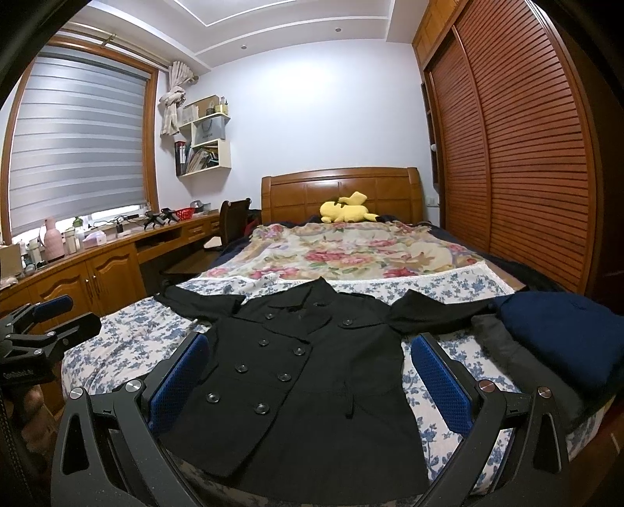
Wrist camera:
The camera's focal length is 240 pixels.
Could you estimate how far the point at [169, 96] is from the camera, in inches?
56.4 inches

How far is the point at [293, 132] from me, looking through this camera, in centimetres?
190.7 centimetres

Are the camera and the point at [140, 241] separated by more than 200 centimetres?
nope

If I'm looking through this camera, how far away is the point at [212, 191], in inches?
85.8 inches

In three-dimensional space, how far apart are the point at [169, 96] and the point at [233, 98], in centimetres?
62.9 centimetres

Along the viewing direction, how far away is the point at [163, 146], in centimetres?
172.2 centimetres

